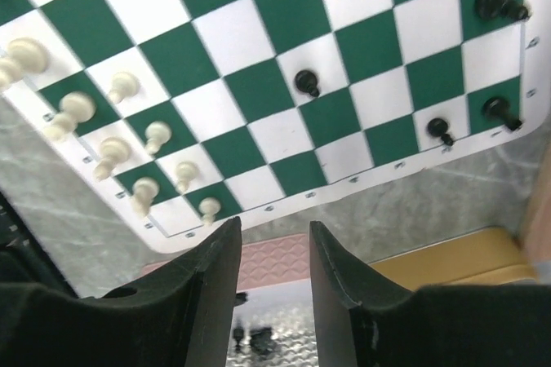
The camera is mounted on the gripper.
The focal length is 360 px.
To centre the board at (409, 60) in a zoomed-in view, which direction should the image itself be dragged, left or right?
=> left
Would shifting the gripper to the right, as the camera sees it, shrink its sideways misalignment with the black chessman at (498, 107)?
=> yes
